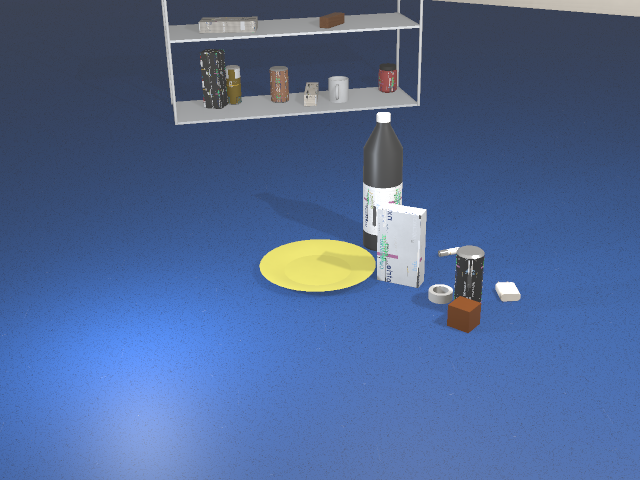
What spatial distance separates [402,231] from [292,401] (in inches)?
18.70

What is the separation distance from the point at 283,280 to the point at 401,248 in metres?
0.26

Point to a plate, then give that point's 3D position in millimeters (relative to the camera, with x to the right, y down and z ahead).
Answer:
(317, 265), at (-6, 56, 1833)

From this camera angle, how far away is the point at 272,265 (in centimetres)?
181.9

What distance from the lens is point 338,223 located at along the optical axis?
6.717ft

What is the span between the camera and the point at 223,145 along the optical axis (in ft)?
8.57

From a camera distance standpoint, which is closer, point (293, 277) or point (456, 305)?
point (456, 305)

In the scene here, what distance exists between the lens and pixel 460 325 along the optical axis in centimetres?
157.7

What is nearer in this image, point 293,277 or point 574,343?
point 574,343

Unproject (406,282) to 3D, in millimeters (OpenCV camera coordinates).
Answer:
(181, 89, 1744)

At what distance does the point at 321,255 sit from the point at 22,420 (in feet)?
2.50

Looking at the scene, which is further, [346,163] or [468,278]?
[346,163]

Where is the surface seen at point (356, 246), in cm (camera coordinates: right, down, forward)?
(8.3, 1.5, 188.5)

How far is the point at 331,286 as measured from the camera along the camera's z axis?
1.73 metres

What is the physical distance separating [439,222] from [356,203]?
0.779 feet

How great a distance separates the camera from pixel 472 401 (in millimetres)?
1378

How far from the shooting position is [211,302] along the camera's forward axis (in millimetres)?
1699

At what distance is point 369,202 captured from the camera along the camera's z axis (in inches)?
73.29

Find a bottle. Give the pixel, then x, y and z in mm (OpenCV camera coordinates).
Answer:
(380, 175), at (132, -141, 1822)
